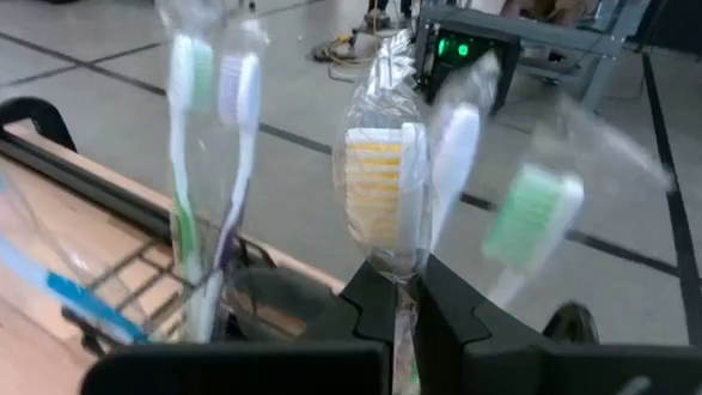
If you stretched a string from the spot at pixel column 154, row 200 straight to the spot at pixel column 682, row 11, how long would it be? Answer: 4.91 meters.
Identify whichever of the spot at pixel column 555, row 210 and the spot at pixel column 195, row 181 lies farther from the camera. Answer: The spot at pixel column 195, row 181.
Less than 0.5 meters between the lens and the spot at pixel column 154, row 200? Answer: Yep.
